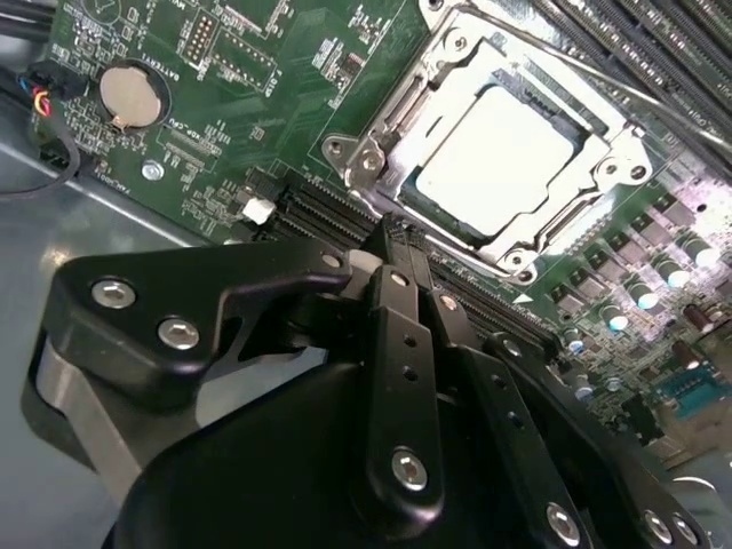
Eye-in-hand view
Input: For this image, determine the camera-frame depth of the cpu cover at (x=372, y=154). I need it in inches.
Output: 6.1 inches
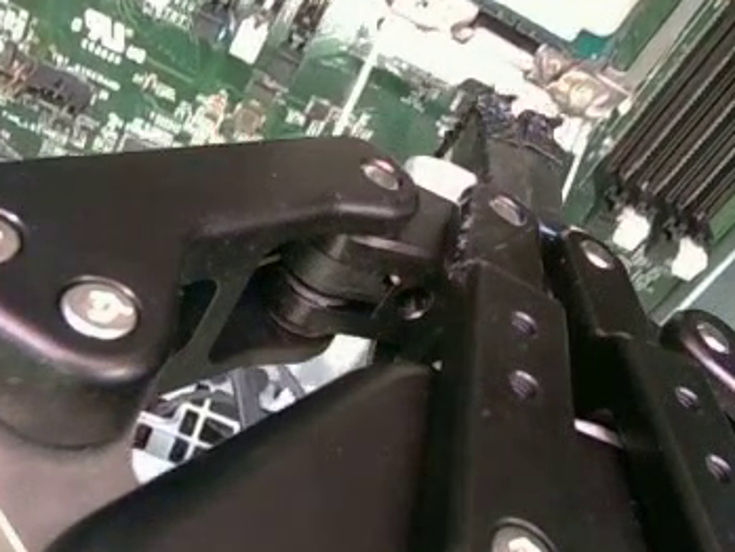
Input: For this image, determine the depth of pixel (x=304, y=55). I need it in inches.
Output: 8.6 inches
